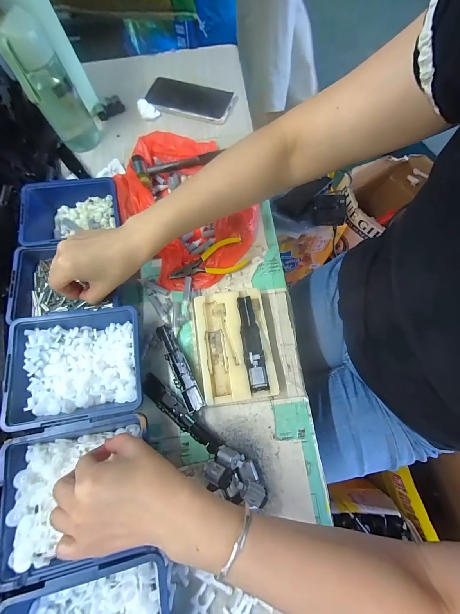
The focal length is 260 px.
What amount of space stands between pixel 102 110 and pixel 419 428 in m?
0.732

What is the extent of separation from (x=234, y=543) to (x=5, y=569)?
0.217 meters

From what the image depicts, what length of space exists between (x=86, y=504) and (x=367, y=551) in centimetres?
22.0

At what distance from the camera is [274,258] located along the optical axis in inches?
14.97

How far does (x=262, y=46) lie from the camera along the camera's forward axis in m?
0.929

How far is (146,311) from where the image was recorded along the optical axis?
361 millimetres

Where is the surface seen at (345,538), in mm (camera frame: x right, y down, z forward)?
(96, 192, 214)

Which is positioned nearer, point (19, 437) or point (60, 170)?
point (19, 437)

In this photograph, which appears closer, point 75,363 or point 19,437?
point 19,437

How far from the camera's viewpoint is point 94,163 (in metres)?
0.455

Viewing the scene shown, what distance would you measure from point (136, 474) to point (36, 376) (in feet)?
0.574

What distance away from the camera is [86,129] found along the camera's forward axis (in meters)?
0.455

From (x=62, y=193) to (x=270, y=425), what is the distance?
0.444 metres

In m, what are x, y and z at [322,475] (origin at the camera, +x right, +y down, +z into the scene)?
(0.106, 0.194, 0.296)

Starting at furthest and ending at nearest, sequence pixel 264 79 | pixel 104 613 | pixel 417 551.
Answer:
pixel 264 79, pixel 104 613, pixel 417 551

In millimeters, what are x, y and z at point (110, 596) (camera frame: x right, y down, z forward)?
(-119, 287, 254)

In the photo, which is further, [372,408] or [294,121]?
[372,408]

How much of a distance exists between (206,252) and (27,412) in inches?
11.18

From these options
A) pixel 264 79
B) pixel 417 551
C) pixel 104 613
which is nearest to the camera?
pixel 417 551

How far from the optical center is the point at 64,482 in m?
0.225

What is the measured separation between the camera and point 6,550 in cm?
23.4

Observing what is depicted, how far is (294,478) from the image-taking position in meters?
0.298

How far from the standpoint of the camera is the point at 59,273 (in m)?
0.268
